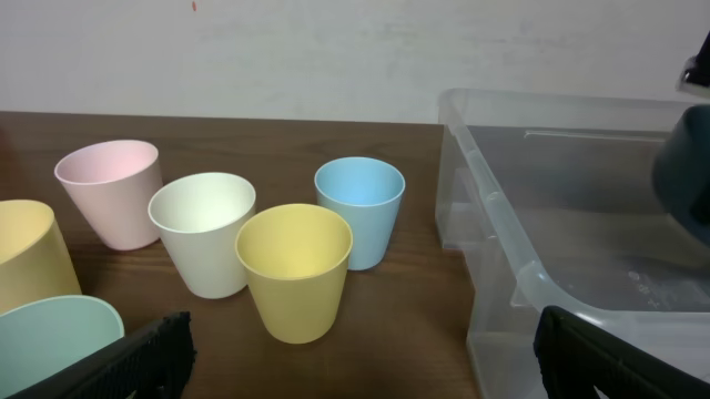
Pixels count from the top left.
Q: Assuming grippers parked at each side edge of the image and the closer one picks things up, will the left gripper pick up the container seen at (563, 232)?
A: no
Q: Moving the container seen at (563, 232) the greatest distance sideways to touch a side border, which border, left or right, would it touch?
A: left
